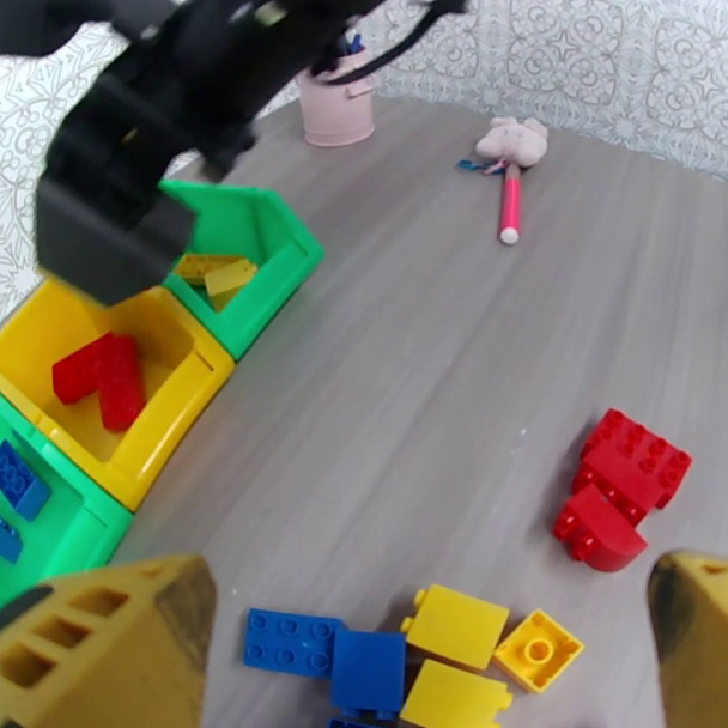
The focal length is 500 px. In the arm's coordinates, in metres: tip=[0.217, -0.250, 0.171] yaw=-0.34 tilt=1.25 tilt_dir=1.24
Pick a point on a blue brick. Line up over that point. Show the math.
Blue brick: pixel (283, 643)
Going straight down, the gripper lands at: (433, 670)
Gap right in the picture ≈ -0.072 m
Gap up in the picture ≈ 0.013 m
Picture right, in the arm's axes = (cos(yaw), sin(yaw)) = (cos(-0.34), sin(-0.34)) = (0.943, -0.333)
Picture up, in the arm's axes = (-sin(yaw), cos(yaw)) = (0.333, 0.943)
Move = gap right × picture right + gap up × picture up = -0.072 × (0.943, -0.333) + 0.013 × (0.333, 0.943) = (-0.064, 0.036) m
New position = tip + move = (0.217, -0.250) + (-0.064, 0.036) = (0.153, -0.214) m
Distance to move = √((-0.064)² + 0.036²) = 0.073 m
Lined up before moving (within 0.02 m)? 0.073 ≥ 0.02, so no
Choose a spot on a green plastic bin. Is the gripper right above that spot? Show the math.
Green plastic bin: pixel (79, 527)
Going straight down, the gripper lands at: (433, 670)
Gap right in the picture ≈ -0.194 m
Gap up in the picture ≈ 0.050 m
Picture right, in the arm's axes = (cos(yaw), sin(yaw)) = (cos(-0.34), sin(-0.34)) = (0.943, -0.333)
Picture up, in the arm's axes = (-sin(yaw), cos(yaw)) = (0.333, 0.943)
Move = gap right × picture right + gap up × picture up = -0.194 × (0.943, -0.333) + 0.050 × (0.333, 0.943) = (-0.166, 0.112) m
New position = tip + move = (0.217, -0.250) + (-0.166, 0.112) = (0.051, -0.138) m
Distance to move = √((-0.166)² + 0.112²) = 0.200 m
Lined up (within 0.02 m)? 0.200 ≥ 0.02, so no
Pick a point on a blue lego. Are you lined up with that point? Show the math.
Blue lego: pixel (16, 481)
Going straight down, the gripper lands at: (433, 670)
Gap right in the picture ≈ -0.287 m
Gap up in the picture ≈ 0.079 m
Picture right, in the arm's axes = (cos(yaw), sin(yaw)) = (cos(-0.34), sin(-0.34)) = (0.943, -0.333)
Picture up, in the arm's axes = (-sin(yaw), cos(yaw)) = (0.333, 0.943)
Move = gap right × picture right + gap up × picture up = -0.287 × (0.943, -0.333) + 0.079 × (0.333, 0.943) = (-0.244, 0.170) m
New position = tip + move = (0.217, -0.250) + (-0.244, 0.170) = (-0.027, -0.080) m
Distance to move = √((-0.244)² + 0.170²) = 0.297 m
Lined up (within 0.02 m)? 0.297 ≥ 0.02, so no
